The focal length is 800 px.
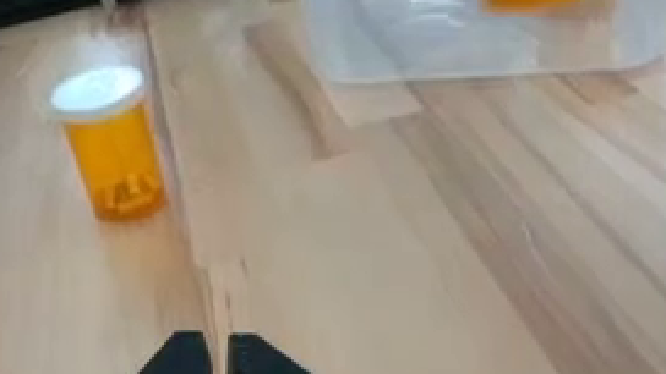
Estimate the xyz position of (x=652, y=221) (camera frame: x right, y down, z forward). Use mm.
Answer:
(124, 14, 351)

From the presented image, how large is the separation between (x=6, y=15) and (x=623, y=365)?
0.568 metres

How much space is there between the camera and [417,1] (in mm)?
450

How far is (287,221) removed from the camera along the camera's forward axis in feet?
1.230

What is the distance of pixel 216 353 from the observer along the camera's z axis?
0.974 ft

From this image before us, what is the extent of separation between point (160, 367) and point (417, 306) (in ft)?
0.777

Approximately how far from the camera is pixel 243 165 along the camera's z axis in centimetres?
42.2

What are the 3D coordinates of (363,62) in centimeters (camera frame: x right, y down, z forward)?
(1.5, -7.1, 47.5)

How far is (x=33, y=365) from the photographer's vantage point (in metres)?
0.306

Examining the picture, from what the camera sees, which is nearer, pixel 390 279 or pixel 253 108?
pixel 390 279

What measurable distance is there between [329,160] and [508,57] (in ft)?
0.387

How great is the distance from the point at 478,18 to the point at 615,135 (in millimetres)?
96

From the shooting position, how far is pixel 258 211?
383mm

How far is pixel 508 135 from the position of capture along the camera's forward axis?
416 millimetres

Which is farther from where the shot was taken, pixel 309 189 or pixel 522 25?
pixel 522 25

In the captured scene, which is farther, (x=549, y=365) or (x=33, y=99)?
(x=33, y=99)

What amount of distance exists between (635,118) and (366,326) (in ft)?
0.609

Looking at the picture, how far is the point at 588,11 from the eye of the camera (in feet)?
1.454

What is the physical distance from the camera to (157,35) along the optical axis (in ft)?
1.949

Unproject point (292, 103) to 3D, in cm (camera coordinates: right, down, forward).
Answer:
(-2.5, -4.8, 47.2)

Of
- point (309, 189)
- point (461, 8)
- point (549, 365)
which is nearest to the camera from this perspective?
point (549, 365)

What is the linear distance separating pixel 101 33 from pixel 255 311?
0.367 metres

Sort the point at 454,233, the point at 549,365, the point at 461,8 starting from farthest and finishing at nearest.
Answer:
the point at 461,8 → the point at 454,233 → the point at 549,365
